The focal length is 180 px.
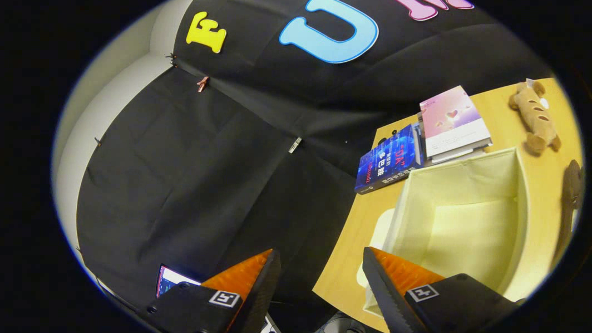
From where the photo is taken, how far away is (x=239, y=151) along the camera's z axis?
0.933 meters

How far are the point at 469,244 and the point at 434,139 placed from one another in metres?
0.283

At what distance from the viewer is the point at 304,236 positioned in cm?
89.8

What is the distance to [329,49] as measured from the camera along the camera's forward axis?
1.740 feet

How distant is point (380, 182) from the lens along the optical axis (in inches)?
21.11

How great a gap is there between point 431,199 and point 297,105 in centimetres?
79.0

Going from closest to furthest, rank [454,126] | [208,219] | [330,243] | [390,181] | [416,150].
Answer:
[454,126] → [416,150] → [390,181] → [208,219] → [330,243]

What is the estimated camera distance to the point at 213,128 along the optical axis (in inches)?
36.01

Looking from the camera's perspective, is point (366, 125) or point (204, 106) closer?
point (366, 125)

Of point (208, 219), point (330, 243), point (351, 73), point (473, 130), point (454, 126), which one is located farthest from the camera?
point (330, 243)

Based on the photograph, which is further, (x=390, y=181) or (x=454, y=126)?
(x=390, y=181)

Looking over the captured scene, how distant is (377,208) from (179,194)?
89.1 centimetres

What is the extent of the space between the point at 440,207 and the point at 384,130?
1.808 ft

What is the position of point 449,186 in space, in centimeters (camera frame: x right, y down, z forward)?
(27.2, 3.7, 23.9)

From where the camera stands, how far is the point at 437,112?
1.189 ft

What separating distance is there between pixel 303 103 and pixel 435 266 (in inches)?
35.13

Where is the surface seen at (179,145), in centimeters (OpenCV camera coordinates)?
(-63.3, -13.7, 83.4)

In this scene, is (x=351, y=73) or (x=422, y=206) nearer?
(x=422, y=206)

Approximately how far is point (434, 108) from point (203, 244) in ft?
3.677

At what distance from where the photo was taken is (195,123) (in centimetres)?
88.7

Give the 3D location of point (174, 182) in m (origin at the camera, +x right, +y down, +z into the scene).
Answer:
(-0.629, 0.078, 0.783)

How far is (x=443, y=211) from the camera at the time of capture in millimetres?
281

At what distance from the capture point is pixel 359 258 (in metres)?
0.463
